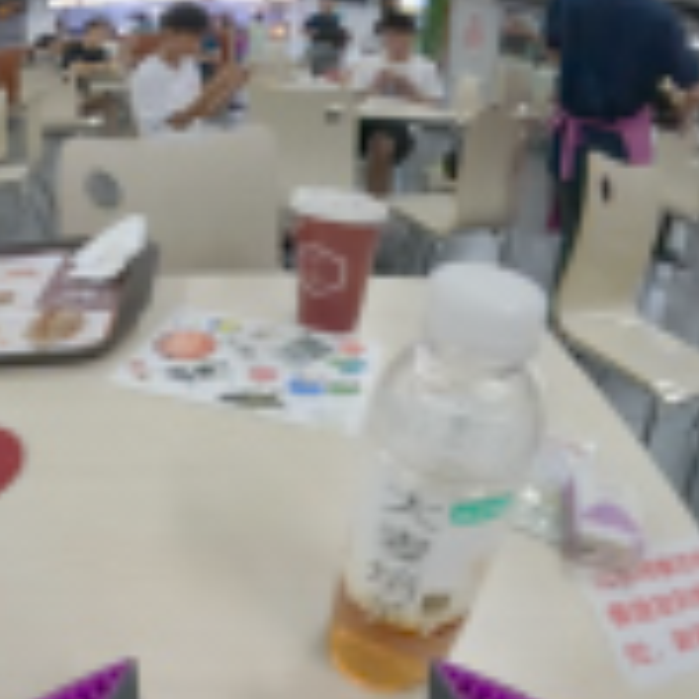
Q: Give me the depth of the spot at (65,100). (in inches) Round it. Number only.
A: 136
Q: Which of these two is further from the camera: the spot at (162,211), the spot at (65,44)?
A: spot at (65,44)
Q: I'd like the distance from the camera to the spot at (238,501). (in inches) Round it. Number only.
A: 15
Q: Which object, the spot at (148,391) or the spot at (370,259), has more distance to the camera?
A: spot at (370,259)
